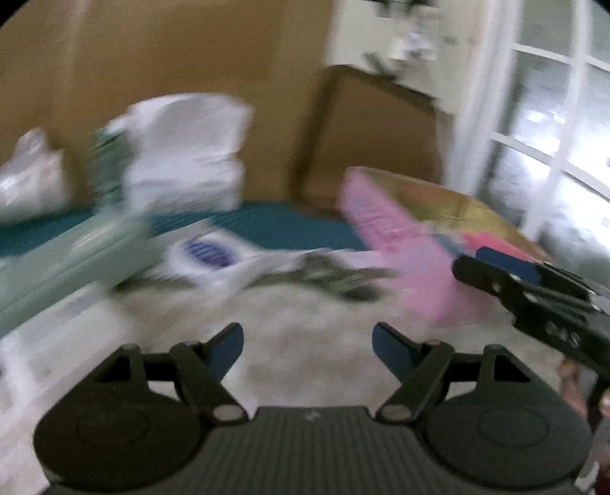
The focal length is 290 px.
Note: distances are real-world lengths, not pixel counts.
- point-to-point distance the spot at pixel column 479, row 187–the spot at pixel column 295, row 51: 21 inches.
- the spot at pixel column 295, row 51 depth from viewpoint: 14 inches.
- line length the spot at pixel column 373, row 219 to the spot at pixel column 220, row 141: 9 inches.
- the spot at pixel column 399, row 82 ↔ the spot at pixel column 120, row 165 distance: 20 inches.
- camera-to-spot at pixel column 117, row 262 distance: 7 inches.
- the spot at pixel column 479, row 187-the spot at pixel column 373, row 219 closer to camera: The spot at pixel column 373, row 219.
- camera depth of the spot at pixel column 399, row 82: 18 inches.
- distance camera to the spot at pixel column 120, row 165: 11 inches.
